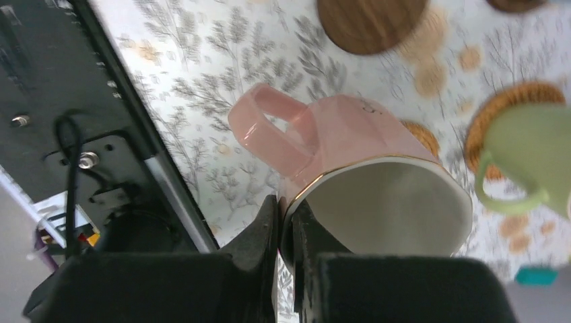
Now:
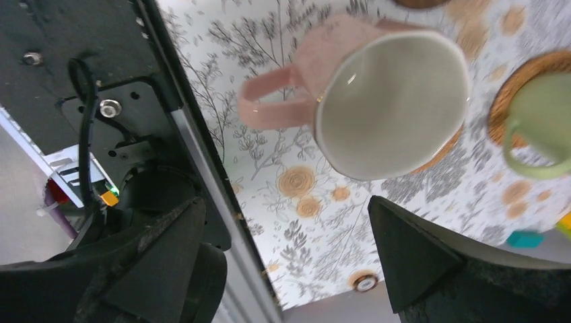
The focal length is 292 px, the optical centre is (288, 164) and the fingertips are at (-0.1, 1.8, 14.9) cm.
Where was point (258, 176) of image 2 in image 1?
[234, 217]
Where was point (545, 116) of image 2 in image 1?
[512, 148]
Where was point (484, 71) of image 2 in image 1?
[451, 107]
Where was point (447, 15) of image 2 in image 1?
[400, 58]
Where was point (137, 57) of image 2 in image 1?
[112, 114]
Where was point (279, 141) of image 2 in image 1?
[250, 182]
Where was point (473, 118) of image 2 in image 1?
[448, 150]
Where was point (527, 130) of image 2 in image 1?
[500, 163]
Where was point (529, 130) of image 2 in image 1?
[502, 162]
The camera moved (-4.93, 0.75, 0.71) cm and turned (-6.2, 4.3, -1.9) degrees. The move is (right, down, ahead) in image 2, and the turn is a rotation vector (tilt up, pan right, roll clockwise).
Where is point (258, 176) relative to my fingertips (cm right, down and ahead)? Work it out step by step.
In image 1: (234, 217)
Lens distortion: small
Corrected for the turn = (234, 217) rotated by (6.2, -4.3, 1.9) degrees = (211, 183)
Parallax in x = 211 - 258 = -47 px
Pixels from centre = 211 - 288 = -77 px
Depth = (focal length · move right - pixels from centre · move ahead) / parallax = (292 · (-4.93) - (-77) · 0.71) / (-47) = (-1439.56 - (-54.67)) / (-47) = -1384.89 / (-47) = 29.5 cm
Right of the camera = (x - centre x) · depth / focal length = (258 - 288) · 29.5 / 292 = -3.0 cm
Down from the camera = (y - centre y) · depth / focal length = (176 - 164) · 29.5 / 292 = 1.2 cm
From the fingertips = (right, down, depth) - fingertips = (-3.0, 1.2, 29.5) - (-0.1, 1.8, 14.9) = (-2.9, -0.6, 14.6) cm
Is that point where the fingertips would close? no
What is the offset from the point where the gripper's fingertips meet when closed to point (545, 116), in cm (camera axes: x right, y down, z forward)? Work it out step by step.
In image 1: (512, 148)
Lens distortion: small
Corrected for the turn = (512, 148) rotated by (6.2, -4.3, 1.9) degrees = (482, 124)
Parallax in x = 482 - 545 = -63 px
Pixels from centre = 482 - 288 = 194 px
Depth = (focal length · move right - pixels from centre · move ahead) / parallax = (292 · (-4.93) - 194 · 0.71) / (-63) = (-1439.56 - 137.74) / (-63) = -1577.3 / (-63) = 25.0 cm
Right of the camera ≈ 22.3 cm
Down from the camera ≈ -4.3 cm
From the fingertips = (right, down, depth) - fingertips = (22.3, -4.3, 25.0) - (-0.1, 1.8, 14.9) = (22.4, -6.1, 10.1) cm
Is that point where the fingertips would close? no
